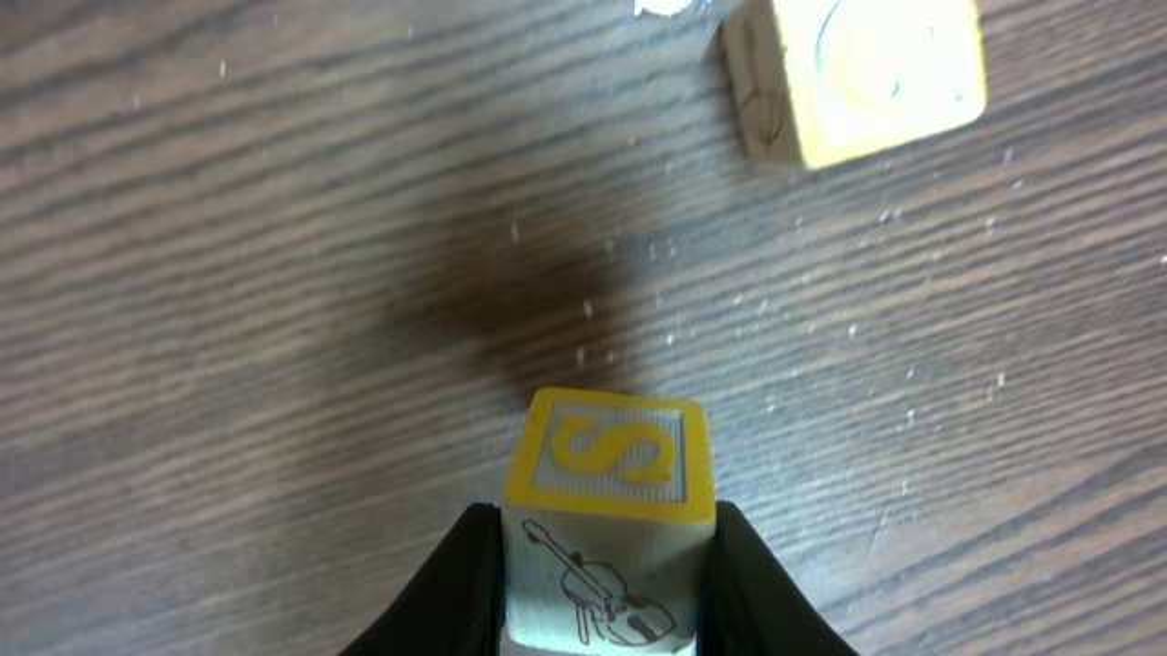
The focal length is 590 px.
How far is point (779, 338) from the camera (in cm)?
13.4
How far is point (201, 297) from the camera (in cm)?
12.8
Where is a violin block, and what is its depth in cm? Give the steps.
Pixel: (609, 511)
Edges: (501, 515), (712, 534)
Span in the image = √((712 − 501)² + (534 − 515)²) = 212 px
Physical span ≈ 2.9 cm
Depth = focal length × physical span ÷ span in the image = 590 × 2.9 ÷ 212 = 8.1 cm
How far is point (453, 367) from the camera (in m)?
0.133
